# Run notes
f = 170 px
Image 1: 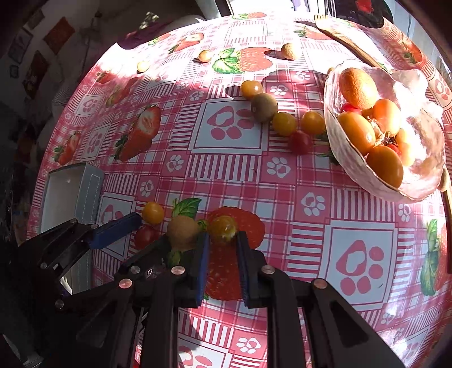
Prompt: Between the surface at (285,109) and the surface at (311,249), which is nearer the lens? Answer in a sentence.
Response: Looking at the surface at (311,249) and the surface at (285,109), what sits nearer the lens is the surface at (311,249).

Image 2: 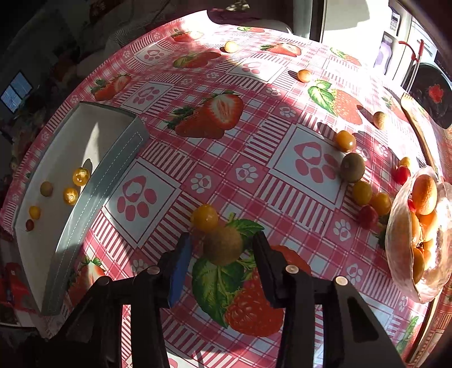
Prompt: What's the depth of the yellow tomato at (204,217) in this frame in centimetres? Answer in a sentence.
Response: The depth of the yellow tomato at (204,217) is 12.2 centimetres.

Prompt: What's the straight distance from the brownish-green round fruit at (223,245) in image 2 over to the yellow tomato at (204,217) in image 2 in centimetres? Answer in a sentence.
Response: The real-world distance between the brownish-green round fruit at (223,245) in image 2 and the yellow tomato at (204,217) in image 2 is approximately 2.3 centimetres.

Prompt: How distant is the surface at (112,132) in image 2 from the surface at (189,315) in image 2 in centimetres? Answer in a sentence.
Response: The surface at (189,315) in image 2 and the surface at (112,132) in image 2 are 23.4 centimetres apart.

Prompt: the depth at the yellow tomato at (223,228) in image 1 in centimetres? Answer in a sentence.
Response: Along the camera's viewing axis, the yellow tomato at (223,228) in image 1 is 11.6 centimetres out.

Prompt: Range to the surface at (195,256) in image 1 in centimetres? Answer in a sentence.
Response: From the lens, the surface at (195,256) in image 1 is about 9.2 centimetres away.

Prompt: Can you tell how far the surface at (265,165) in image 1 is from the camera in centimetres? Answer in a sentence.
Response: The surface at (265,165) in image 1 appears at a camera distance of 13.9 centimetres.

